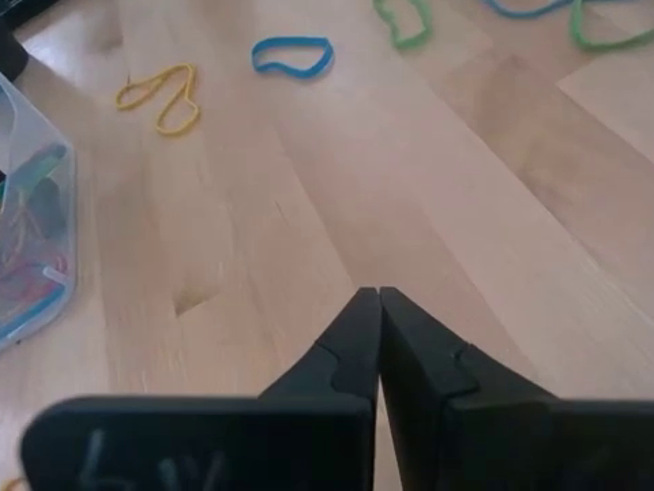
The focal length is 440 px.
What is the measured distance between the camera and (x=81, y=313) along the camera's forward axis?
0.897ft

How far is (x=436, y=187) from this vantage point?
0.23m

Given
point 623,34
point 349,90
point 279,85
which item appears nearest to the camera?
point 623,34

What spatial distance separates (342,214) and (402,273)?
0.164 ft

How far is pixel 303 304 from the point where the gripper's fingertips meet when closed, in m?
0.11

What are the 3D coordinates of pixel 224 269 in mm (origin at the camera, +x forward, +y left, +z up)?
(249, 58, -13)

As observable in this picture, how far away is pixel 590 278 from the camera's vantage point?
0.581 feet

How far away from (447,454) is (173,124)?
331mm

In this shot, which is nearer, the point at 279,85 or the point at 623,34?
the point at 623,34

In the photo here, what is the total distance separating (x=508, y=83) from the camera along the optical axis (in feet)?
0.79

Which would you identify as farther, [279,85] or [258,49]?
[258,49]

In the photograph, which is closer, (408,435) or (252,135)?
(408,435)

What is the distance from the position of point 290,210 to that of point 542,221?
131 mm

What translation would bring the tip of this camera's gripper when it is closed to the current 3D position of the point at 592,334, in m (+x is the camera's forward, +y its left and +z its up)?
(0.058, -0.090, -0.016)

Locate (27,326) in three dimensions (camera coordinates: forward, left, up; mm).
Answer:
(272, 184, -50)

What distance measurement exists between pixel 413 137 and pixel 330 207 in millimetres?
62

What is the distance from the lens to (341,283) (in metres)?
0.22

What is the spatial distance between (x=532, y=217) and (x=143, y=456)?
7.83 inches

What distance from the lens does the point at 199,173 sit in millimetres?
298

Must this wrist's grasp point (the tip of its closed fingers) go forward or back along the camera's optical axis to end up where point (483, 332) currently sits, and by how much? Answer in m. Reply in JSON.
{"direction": "forward", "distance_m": 0.073}

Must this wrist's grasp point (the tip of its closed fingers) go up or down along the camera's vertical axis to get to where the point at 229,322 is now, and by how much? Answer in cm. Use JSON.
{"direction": "down", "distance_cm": 2.2}

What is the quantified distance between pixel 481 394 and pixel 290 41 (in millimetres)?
333

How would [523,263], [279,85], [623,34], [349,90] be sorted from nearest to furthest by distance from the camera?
1. [523,263]
2. [623,34]
3. [349,90]
4. [279,85]

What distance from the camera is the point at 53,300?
10.76 inches

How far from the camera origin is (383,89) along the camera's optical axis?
0.905 feet

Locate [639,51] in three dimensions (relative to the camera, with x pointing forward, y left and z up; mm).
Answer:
(222, -161, 100)

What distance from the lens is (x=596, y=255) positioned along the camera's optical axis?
181 millimetres
